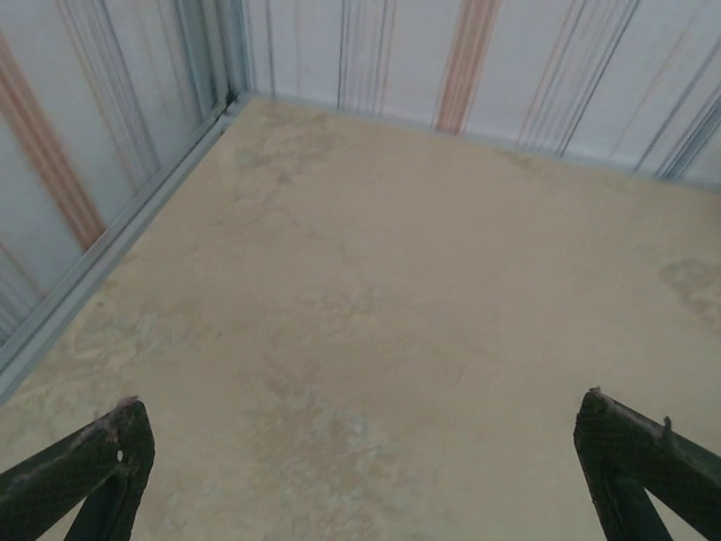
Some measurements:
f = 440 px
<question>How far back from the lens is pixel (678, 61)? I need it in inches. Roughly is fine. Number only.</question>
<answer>17</answer>
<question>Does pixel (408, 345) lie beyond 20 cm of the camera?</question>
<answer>Yep.</answer>
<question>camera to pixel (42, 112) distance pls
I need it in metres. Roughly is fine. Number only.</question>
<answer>0.34</answer>
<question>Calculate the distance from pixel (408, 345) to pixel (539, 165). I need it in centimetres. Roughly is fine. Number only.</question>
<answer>28</answer>
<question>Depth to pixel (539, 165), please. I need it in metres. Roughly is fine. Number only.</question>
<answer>0.48</answer>
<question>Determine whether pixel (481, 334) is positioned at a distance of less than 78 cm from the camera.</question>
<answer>Yep.</answer>
